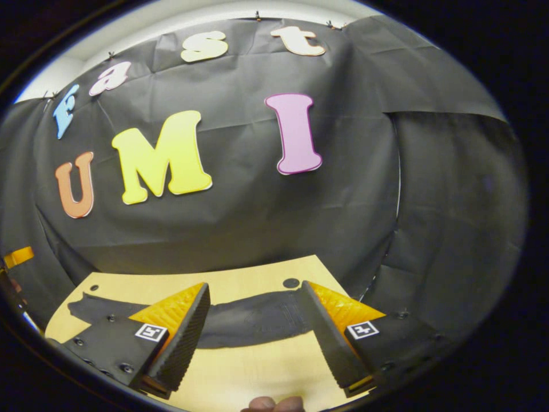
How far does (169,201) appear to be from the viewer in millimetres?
521

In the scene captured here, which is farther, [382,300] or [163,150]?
[382,300]

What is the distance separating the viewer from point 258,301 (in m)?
0.44

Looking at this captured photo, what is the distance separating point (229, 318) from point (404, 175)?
32.32 inches

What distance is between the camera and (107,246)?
0.51 m

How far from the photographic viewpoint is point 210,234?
578mm

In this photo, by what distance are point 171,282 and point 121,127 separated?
68.8 cm

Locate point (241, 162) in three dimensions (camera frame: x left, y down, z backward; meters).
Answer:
(0.098, -0.148, -0.529)

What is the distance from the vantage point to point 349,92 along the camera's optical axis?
1.687 feet

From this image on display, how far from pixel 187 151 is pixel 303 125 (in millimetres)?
377

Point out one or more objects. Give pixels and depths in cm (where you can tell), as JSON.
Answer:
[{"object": "wooden table", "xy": [241, 365]}, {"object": "round grommet", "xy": [290, 283], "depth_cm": 53.6}, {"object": "dark jeans", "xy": [246, 323], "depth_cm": 36.7}]

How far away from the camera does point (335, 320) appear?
0.08 m

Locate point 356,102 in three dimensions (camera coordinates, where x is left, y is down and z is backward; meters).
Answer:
(-0.321, -0.438, -0.527)

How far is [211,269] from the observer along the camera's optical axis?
2.069ft

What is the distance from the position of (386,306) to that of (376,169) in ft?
2.62

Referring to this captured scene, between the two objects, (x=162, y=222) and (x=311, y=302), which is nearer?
(x=311, y=302)

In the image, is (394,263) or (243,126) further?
(394,263)

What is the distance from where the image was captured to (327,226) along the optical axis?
0.66 m
